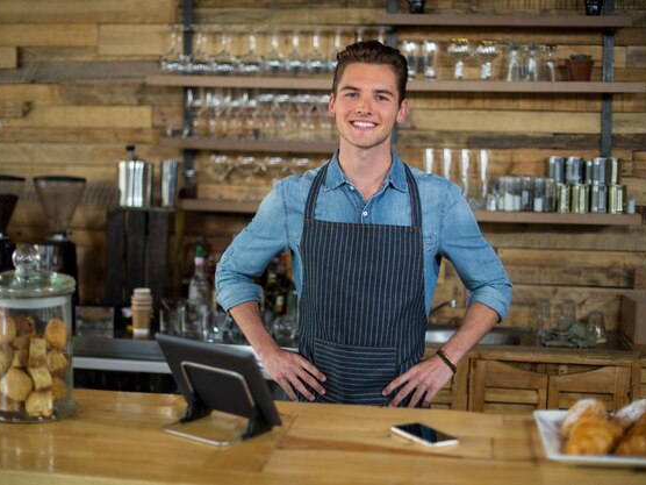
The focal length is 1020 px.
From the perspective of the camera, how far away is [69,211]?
476 centimetres

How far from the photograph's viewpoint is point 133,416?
92.7 inches

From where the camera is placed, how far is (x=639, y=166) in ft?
15.7

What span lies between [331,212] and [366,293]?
0.27 m

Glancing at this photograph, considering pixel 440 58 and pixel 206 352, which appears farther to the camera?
pixel 440 58

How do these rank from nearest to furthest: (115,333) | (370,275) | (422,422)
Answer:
1. (422,422)
2. (370,275)
3. (115,333)

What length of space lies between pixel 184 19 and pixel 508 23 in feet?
5.09

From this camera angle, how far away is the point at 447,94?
4870 millimetres

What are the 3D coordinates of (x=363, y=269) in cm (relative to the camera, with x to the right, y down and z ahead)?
(12, 8, 294)

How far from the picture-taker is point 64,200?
4737mm

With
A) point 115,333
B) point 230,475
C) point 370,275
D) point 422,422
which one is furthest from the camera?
point 115,333

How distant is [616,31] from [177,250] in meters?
2.29

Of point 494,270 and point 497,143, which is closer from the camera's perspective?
point 494,270

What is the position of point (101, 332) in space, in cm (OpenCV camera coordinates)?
(-96, 39, 444)

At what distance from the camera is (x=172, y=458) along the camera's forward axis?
2.04 m

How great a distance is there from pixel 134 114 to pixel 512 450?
343 cm

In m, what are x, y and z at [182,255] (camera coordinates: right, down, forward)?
(-0.69, 0.06, 5.01)

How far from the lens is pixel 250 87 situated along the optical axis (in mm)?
4725

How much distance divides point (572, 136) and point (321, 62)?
4.05ft

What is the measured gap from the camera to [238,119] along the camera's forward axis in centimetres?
485

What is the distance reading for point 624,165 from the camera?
480 cm

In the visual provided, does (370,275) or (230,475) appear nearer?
(230,475)

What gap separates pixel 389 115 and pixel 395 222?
323mm
